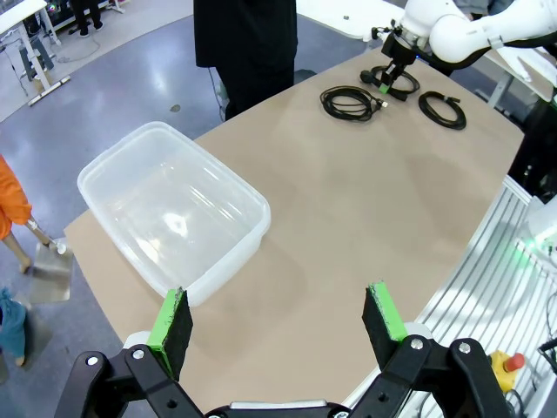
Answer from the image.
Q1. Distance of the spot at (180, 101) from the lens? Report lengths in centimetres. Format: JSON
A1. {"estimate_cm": 216}

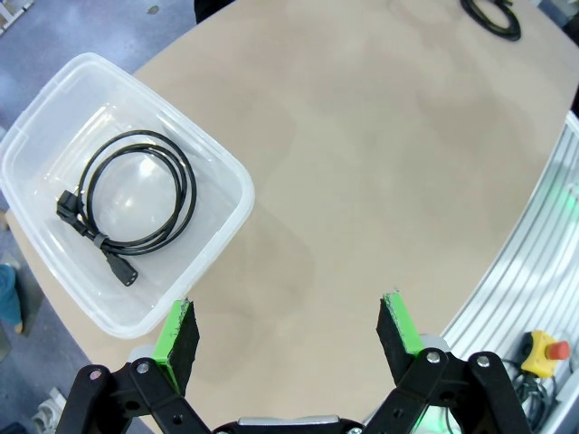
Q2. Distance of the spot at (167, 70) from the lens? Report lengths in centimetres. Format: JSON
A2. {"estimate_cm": 45}

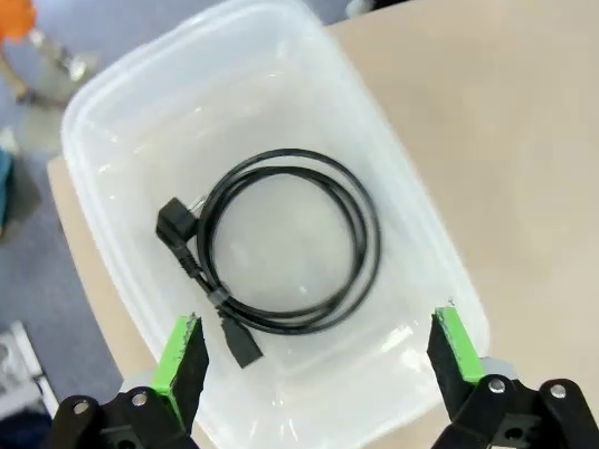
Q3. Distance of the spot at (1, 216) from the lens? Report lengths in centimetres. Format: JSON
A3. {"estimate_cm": 123}

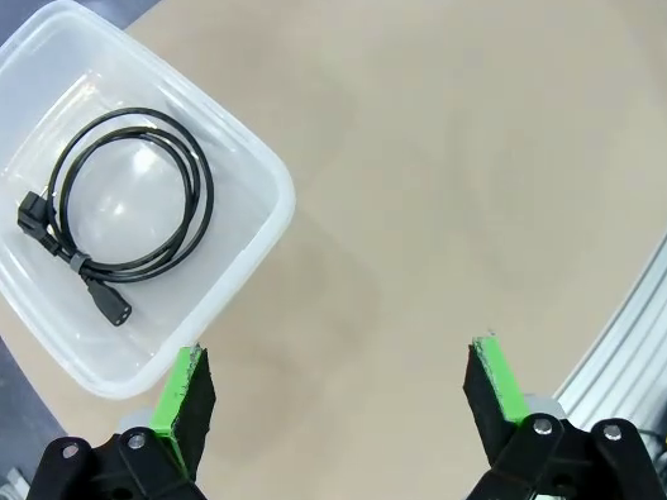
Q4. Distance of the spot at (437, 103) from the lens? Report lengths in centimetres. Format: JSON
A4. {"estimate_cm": 43}

